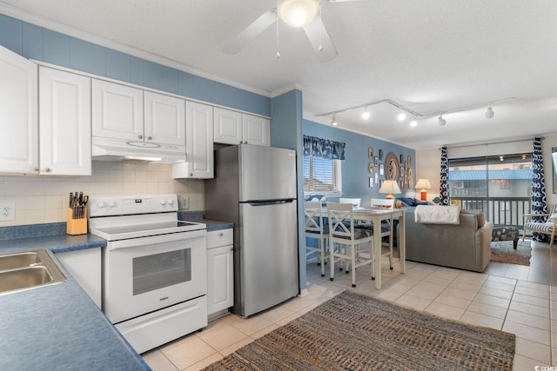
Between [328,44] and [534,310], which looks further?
[534,310]

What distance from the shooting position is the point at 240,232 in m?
2.58

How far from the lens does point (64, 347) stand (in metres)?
0.61

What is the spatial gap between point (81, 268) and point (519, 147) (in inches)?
334

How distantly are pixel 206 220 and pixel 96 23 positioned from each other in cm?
181

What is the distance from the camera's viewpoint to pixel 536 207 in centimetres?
611

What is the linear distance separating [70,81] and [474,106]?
472cm

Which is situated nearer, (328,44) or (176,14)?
(328,44)

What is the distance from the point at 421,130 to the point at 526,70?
2916mm

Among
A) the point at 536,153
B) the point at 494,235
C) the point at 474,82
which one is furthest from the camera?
the point at 536,153

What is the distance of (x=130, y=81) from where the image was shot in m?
2.29

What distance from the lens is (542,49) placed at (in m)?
2.38

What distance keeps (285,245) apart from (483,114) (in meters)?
3.89

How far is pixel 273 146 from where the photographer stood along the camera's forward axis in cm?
335

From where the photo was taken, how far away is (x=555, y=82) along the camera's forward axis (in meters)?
3.14

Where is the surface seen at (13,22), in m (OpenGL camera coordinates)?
(-1.71, 1.06, -1.81)

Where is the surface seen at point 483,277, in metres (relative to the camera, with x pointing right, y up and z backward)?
(2.65, -1.19, -3.63)

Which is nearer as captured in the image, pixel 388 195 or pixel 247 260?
pixel 247 260

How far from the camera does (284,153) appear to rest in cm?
292

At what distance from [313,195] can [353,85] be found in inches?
76.6

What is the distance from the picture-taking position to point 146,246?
6.62 ft

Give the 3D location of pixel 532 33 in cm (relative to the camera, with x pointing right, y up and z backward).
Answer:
(194, 116, -214)

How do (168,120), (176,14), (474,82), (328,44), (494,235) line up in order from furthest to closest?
1. (494,235)
2. (474,82)
3. (168,120)
4. (176,14)
5. (328,44)
